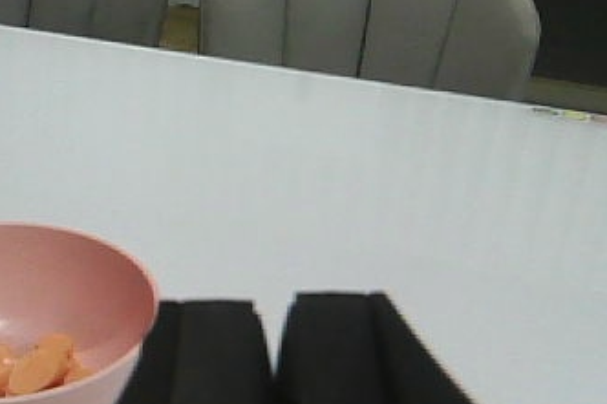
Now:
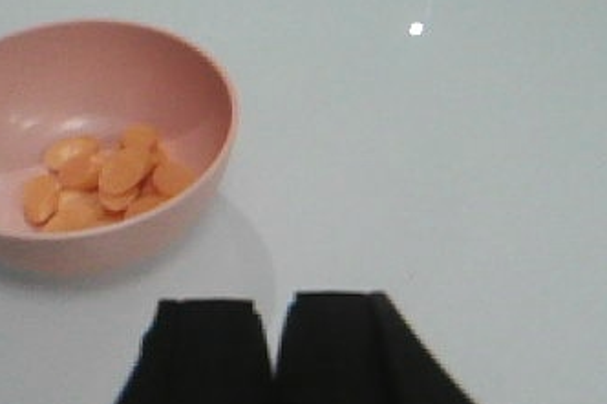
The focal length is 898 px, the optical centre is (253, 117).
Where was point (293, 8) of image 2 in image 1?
[216, 253]
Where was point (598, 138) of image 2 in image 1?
[502, 387]
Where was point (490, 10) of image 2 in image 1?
[401, 271]
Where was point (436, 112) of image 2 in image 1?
hidden
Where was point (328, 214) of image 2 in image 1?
out of view
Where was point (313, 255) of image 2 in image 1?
out of view
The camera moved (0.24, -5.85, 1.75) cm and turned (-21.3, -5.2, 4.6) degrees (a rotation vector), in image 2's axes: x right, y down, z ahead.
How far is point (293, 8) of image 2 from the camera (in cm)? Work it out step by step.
Same point in image 1: (216, 253)
Lens distortion: small
With the camera's turn undone = (216, 253) rotated by (21.3, 5.2, -4.6) degrees = (296, -86)
Parallax in y = -86 - 8 = -94 px
Pixels from centre = -86 - 117 = -203 px
Depth = (focal length × move down - pixels from centre × move ahead) / parallax = (898 × (-5.85) - (-203) × 1.75) / (-94) = (-5253.3 - (-355.25)) / (-94) = -4898.05 / (-94) = 52.1 cm
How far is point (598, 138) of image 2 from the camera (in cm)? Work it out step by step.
Same point in image 1: (502, 387)
Lens distortion: small
With the camera's turn undone = (502, 387) rotated by (21.3, 5.2, -4.6) degrees = (590, 24)
Parallax in y = 24 - 138 = -114 px
Pixels from centre = 24 - 117 = -93 px
Depth = (focal length × move down - pixels from centre × move ahead) / parallax = (898 × (-5.85) - (-93) × 1.75) / (-114) = (-5253.3 - (-162.75)) / (-114) = -5090.55 / (-114) = 44.7 cm
